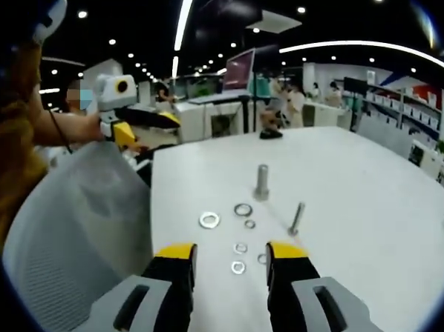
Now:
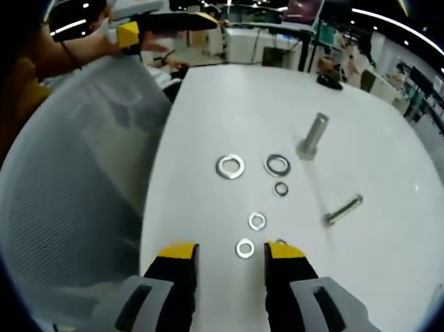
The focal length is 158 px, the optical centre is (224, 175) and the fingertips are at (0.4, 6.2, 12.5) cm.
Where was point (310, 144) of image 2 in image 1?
[261, 188]
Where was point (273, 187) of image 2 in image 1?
[244, 224]
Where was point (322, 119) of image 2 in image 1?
[264, 168]
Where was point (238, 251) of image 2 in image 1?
[233, 270]
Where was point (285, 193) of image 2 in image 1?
[254, 226]
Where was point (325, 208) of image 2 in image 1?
[286, 224]
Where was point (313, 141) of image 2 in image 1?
[263, 186]
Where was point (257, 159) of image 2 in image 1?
[227, 211]
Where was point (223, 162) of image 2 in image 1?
[203, 219]
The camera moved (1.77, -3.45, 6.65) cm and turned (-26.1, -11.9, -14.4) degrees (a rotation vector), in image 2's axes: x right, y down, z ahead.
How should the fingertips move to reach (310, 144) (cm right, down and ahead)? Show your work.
Same point in image 1: (261, 188)
Lens distortion: too large to triangulate
Depth by eye: about 18.3 cm
Right of the camera: about 11.3 cm
Down from the camera: about -4.0 cm
From the fingertips = (right, down, depth) - fingertips = (11.3, -4.0, 18.3) - (0.4, 6.2, 12.5) = (10.9, -10.2, 5.8) cm
Between the fingers? no
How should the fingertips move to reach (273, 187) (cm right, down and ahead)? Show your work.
Same point in image 1: (244, 224)
Lens distortion: too large to triangulate
Depth by eye: about 17.5 cm
Right of the camera: about 5.6 cm
Down from the camera: about 1.4 cm
From the fingertips = (right, down, depth) - fingertips = (5.6, 1.4, 17.5) - (0.4, 6.2, 12.5) = (5.2, -4.8, 5.0) cm
Between the fingers? no
